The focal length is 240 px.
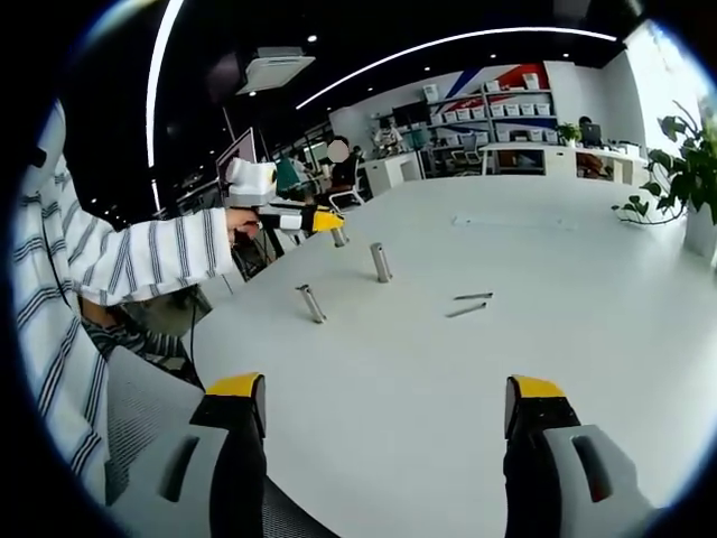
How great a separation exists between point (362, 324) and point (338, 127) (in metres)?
6.264

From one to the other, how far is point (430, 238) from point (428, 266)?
115 mm

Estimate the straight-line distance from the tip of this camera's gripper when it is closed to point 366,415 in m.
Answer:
0.103

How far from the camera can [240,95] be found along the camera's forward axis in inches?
94.98

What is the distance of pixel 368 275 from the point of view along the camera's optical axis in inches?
16.94

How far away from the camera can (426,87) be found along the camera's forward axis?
398.9cm

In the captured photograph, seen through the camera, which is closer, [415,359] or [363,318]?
[415,359]

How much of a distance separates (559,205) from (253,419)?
0.717m

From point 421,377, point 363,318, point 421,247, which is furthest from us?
point 421,247

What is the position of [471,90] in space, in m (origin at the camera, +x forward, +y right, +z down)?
(3.579, 2.048, -3.889)

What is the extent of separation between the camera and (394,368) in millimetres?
241

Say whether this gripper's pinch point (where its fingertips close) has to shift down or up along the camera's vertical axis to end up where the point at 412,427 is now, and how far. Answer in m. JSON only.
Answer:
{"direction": "down", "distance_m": 0.072}

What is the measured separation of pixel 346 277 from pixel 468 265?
0.726 ft

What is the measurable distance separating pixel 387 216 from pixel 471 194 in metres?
0.292

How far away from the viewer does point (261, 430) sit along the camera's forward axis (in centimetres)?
7.6

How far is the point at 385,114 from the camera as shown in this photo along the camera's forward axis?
4676 mm

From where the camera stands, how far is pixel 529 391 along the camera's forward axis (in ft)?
0.257

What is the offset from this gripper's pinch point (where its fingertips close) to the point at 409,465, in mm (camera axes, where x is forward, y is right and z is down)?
(19, 25, 92)

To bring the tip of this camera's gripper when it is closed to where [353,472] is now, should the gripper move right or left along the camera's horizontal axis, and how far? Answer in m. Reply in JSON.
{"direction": "left", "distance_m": 0.021}

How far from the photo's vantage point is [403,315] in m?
0.310

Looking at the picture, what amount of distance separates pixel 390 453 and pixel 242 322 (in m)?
0.371

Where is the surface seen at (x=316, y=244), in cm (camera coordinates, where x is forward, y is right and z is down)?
(66.5, -16.4, -8.5)

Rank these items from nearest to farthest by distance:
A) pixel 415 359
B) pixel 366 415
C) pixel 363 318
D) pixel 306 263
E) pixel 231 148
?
pixel 366 415 → pixel 415 359 → pixel 363 318 → pixel 306 263 → pixel 231 148

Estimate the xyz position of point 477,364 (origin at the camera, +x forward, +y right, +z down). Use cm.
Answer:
(21.2, 10.5, 9.1)

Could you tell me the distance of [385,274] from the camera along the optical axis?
1.269 ft

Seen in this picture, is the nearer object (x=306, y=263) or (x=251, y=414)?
(x=251, y=414)

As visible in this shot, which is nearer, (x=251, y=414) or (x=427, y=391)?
(x=251, y=414)
